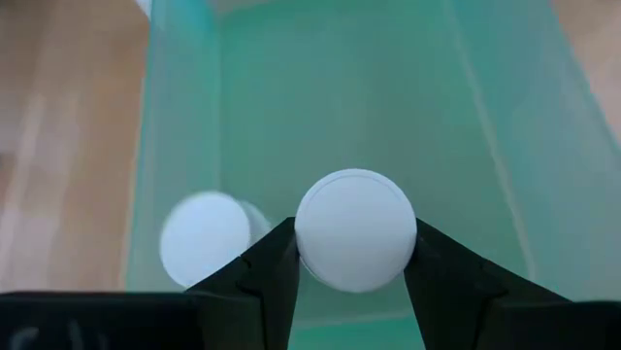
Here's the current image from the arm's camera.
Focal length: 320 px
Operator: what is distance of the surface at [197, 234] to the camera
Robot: It's 12 centimetres away.
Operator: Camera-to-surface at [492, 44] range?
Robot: About 21 centimetres from the camera.
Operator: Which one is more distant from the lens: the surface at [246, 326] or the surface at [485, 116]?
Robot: The farther one is the surface at [485, 116].
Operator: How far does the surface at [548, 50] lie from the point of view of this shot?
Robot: The camera is 20 centimetres from the surface at [548, 50].
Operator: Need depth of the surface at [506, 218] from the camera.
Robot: It's 17 centimetres away.
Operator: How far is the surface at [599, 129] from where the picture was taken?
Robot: 18 centimetres.
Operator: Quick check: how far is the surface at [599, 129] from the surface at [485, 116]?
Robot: The distance is about 6 centimetres.
